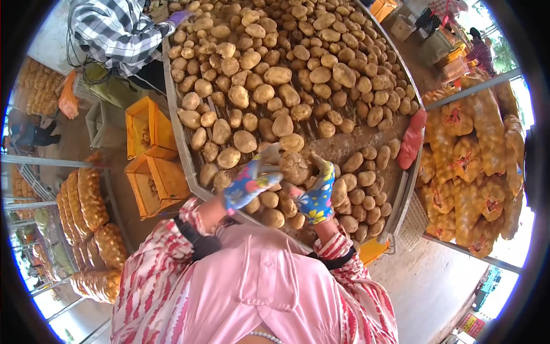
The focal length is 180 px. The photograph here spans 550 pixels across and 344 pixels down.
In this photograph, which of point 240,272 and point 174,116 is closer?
point 240,272

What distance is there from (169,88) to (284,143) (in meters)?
0.434

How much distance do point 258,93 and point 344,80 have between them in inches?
10.83

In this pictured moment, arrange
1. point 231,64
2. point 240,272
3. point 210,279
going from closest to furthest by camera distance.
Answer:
point 210,279 < point 240,272 < point 231,64

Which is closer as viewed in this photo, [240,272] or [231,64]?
[240,272]

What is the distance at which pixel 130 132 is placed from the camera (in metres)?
0.744

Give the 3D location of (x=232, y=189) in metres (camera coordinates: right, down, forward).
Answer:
(-0.069, 0.040, 0.325)

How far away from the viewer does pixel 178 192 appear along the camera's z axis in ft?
3.219

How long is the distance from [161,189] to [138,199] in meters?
0.198

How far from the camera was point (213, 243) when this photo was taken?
31.2 centimetres

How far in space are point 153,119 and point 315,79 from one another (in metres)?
0.770

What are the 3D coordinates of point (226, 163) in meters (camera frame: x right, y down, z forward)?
(-0.126, -0.015, 0.503)

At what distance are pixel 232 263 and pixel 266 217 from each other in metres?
0.268

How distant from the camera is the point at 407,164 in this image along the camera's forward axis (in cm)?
56.4

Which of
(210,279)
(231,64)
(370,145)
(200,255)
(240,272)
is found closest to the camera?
(210,279)

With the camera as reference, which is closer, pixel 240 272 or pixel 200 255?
pixel 240 272

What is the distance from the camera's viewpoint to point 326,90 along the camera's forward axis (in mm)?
517

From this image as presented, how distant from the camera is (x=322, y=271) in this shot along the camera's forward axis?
0.261 metres

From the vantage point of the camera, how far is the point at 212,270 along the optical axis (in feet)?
0.736

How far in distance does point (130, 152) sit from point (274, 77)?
0.796 m

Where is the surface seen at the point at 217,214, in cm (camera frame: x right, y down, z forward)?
(-10.0, 8.9, 32.2)

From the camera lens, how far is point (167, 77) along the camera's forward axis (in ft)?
1.592

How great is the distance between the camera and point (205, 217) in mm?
314
